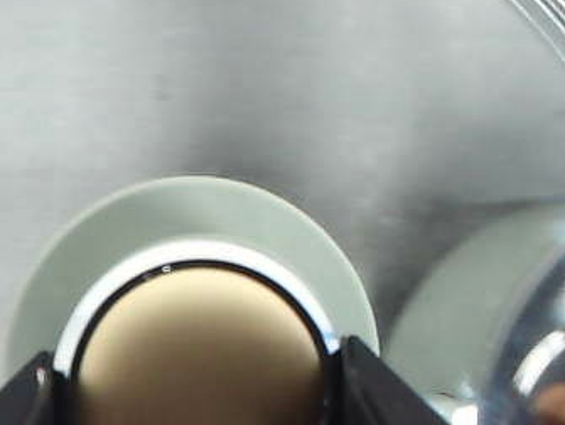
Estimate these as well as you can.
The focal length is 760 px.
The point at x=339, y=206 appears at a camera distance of 0.436 m.
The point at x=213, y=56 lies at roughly 0.441 m from the camera.
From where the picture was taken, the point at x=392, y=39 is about 0.456 m away.
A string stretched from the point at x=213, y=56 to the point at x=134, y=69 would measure 0.047 m.
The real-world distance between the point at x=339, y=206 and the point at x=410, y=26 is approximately 0.118 m.
